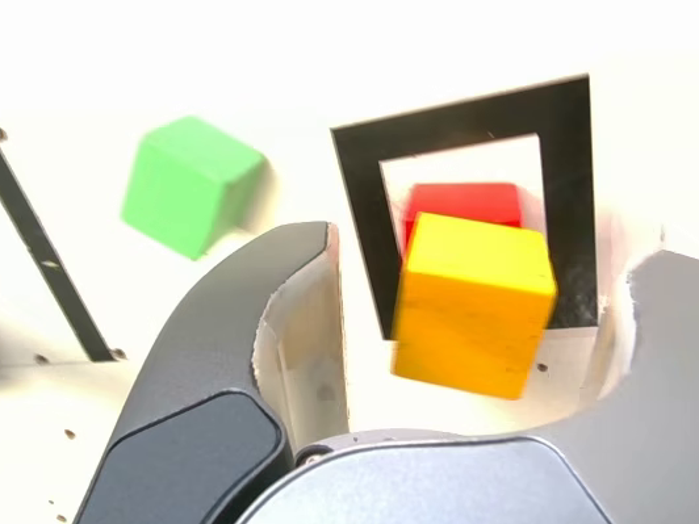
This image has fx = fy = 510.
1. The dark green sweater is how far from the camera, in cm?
can't see any dark green sweater
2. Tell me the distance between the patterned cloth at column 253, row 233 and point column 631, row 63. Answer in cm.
not in view
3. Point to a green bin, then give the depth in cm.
not in this picture
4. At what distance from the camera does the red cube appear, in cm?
around 19.3 centimeters
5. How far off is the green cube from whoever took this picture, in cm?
around 19.2 centimeters
